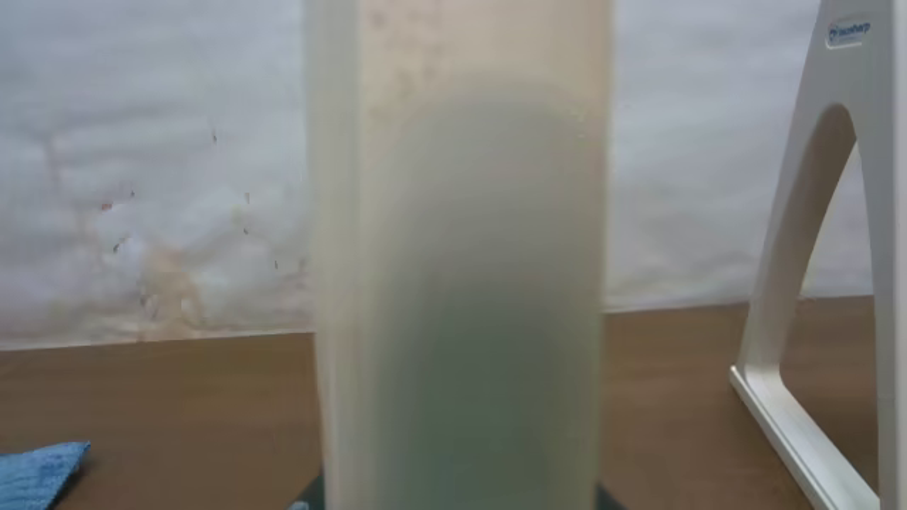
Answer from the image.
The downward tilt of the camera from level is 20 deg.
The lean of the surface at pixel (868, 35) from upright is 2 deg.
